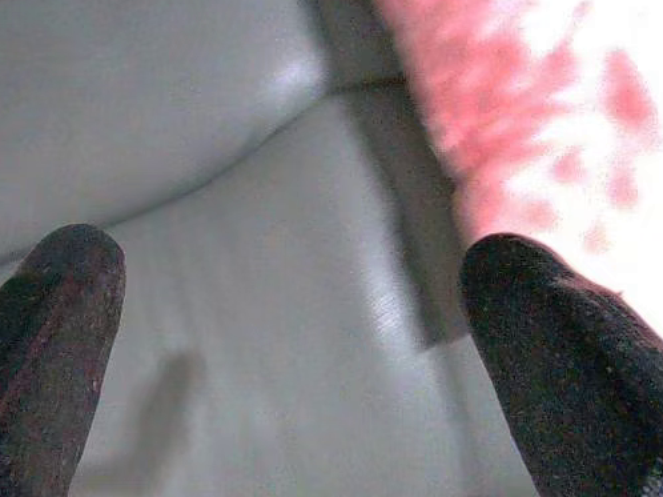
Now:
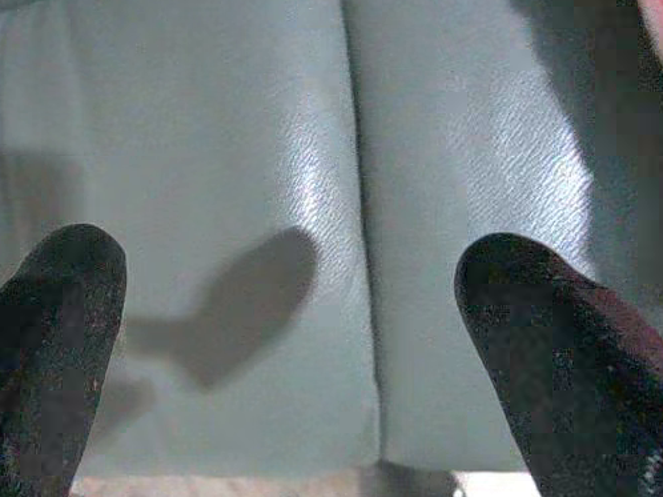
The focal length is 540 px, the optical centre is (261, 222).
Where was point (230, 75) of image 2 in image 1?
[315, 222]
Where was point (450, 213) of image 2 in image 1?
hidden
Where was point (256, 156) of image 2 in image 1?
[338, 267]
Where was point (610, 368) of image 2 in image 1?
on the gripper
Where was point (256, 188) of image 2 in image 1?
[342, 286]
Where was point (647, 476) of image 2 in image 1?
on the gripper
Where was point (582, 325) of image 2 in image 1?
on the gripper
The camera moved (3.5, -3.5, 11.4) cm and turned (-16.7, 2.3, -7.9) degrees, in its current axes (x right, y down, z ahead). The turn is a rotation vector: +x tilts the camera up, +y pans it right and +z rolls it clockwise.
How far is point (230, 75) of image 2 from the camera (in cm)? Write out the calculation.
Match in image 1: (315, 222)
Lens distortion: small
With the camera's turn undone = (315, 222) rotated by (16.7, -2.3, 7.9) degrees = (306, 67)
Disparity in x = 306 − 230 = 76 px
Pixels from centre = 306 − 261 = 45 px
Depth = (focal length × move right − pixels from centre × move ahead) ÷ disparity = (540 × 3.5 − 45 × 11.4) ÷ 76 = (1890 − 513) ÷ 76 = 1377 ÷ 76 = 18.1 cm
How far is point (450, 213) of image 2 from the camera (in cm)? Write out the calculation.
Match in image 1: hidden, so can't triangulate
Depth ≈ 17.1 cm
